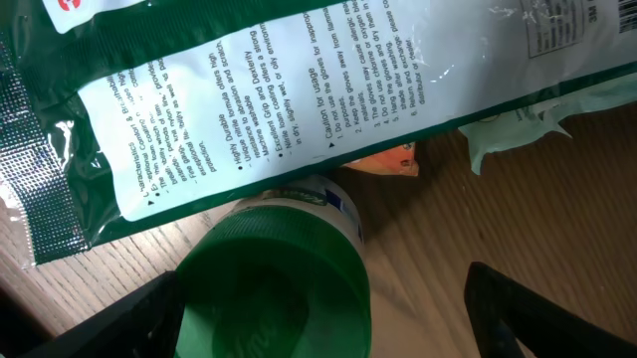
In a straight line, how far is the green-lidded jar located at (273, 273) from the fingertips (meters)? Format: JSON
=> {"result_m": 0.015}
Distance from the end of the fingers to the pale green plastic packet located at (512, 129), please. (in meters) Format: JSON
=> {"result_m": 0.123}
